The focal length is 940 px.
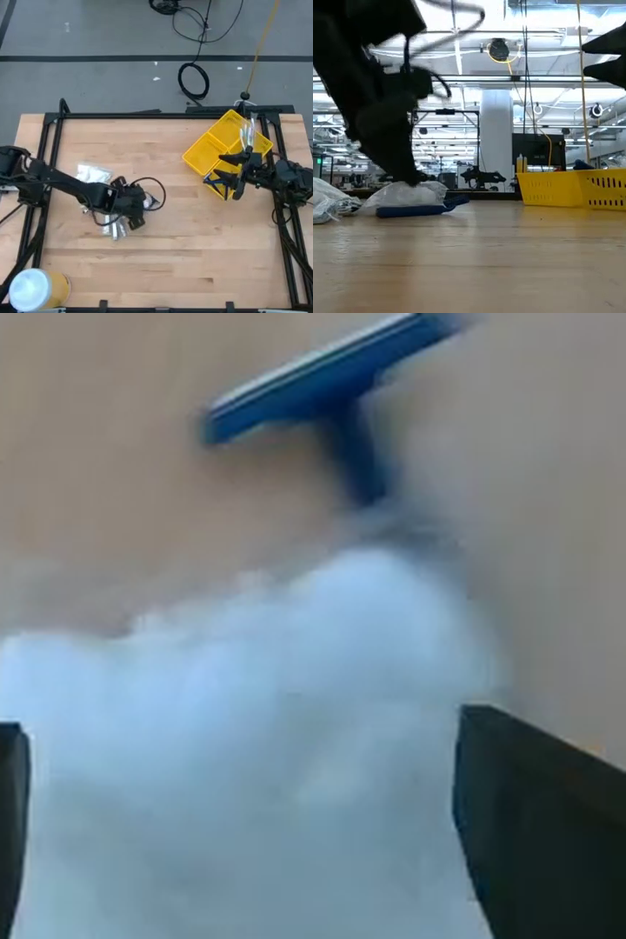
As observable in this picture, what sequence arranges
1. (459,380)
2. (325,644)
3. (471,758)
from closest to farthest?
1. (471,758)
2. (325,644)
3. (459,380)

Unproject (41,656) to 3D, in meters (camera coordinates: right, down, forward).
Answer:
(-0.038, 0.004, 0.129)

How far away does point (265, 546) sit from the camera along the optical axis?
0.142m

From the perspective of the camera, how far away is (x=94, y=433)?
0.143 metres

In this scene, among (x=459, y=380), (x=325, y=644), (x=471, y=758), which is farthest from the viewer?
(x=459, y=380)

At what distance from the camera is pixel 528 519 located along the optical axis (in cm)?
14.5

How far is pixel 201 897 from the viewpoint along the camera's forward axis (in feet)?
0.410

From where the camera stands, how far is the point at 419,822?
0.419ft

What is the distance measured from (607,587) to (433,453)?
3.1cm

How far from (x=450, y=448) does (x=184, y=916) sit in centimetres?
7.9

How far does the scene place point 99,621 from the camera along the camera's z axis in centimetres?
13.8

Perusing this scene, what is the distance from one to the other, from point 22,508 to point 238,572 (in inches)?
1.39

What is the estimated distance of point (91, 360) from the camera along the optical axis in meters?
0.146

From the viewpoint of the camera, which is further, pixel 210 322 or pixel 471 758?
pixel 210 322

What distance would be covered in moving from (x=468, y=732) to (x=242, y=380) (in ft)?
0.228

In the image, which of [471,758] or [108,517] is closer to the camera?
[471,758]

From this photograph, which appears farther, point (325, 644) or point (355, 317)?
point (355, 317)

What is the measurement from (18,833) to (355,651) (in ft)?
0.173

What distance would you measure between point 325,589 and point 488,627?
0.085ft

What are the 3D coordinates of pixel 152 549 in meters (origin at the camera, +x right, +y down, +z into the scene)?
(-0.025, -0.012, 0.141)

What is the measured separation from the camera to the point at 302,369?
0.144 m

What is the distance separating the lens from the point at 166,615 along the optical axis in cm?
13.9

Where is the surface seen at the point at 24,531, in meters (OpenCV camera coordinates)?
(-0.045, -0.015, 0.140)
